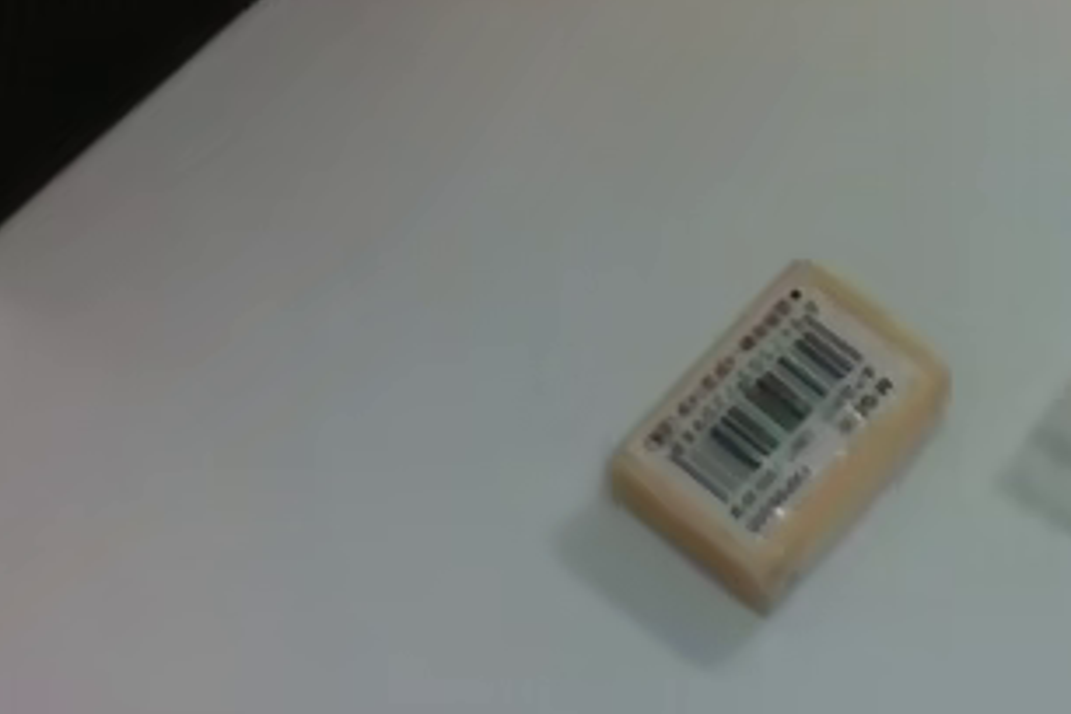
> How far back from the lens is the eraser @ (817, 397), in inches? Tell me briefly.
The range from the camera to the eraser @ (817, 397) is 8.9 inches.
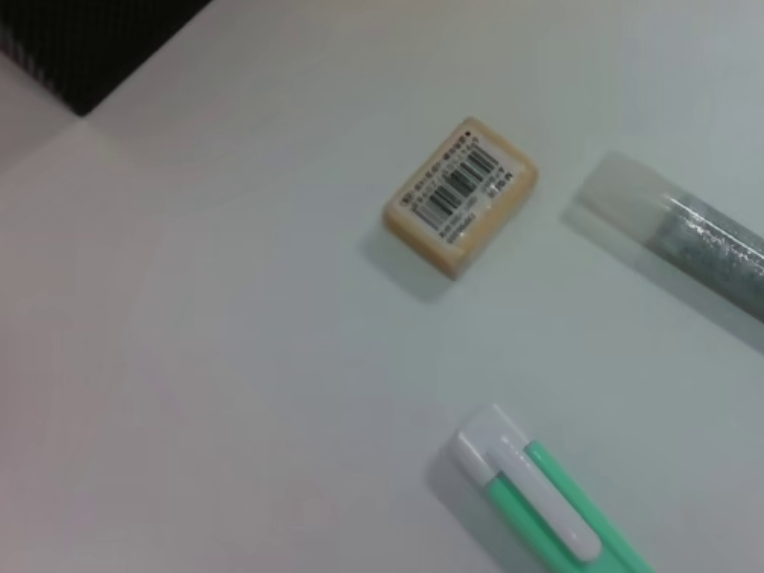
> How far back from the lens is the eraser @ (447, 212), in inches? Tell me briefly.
The range from the camera to the eraser @ (447, 212) is 8.4 inches.
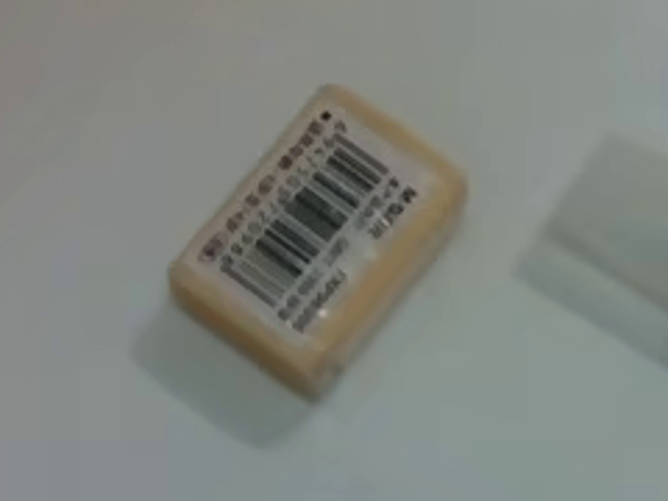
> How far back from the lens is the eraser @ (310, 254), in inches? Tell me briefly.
The range from the camera to the eraser @ (310, 254) is 8.0 inches.
